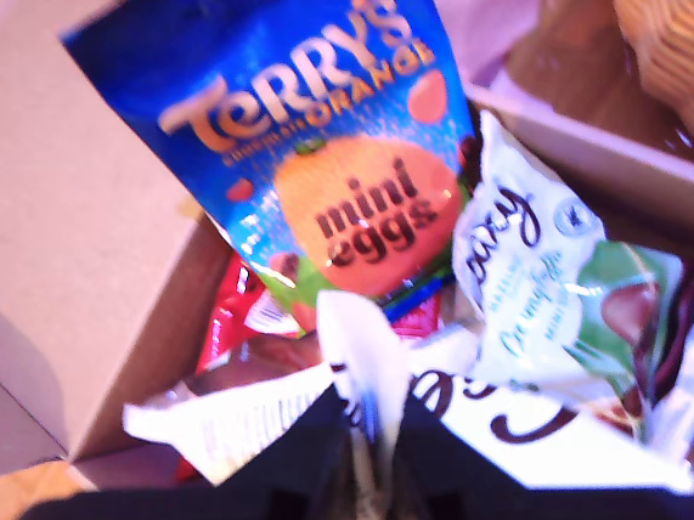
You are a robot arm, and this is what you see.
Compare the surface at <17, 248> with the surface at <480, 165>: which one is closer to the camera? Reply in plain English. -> Depth-wise, of the surface at <17, 248> and the surface at <480, 165>, the nearer is the surface at <480, 165>.
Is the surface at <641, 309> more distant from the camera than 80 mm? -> Yes
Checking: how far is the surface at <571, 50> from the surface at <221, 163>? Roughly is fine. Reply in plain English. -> Between the surface at <571, 50> and the surface at <221, 163>, the distance is 170 mm.
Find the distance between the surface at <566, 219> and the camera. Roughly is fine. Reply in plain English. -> The surface at <566, 219> sits 191 mm from the camera.
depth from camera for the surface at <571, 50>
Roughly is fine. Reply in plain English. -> The distance between the camera and the surface at <571, 50> comes out to 250 mm.
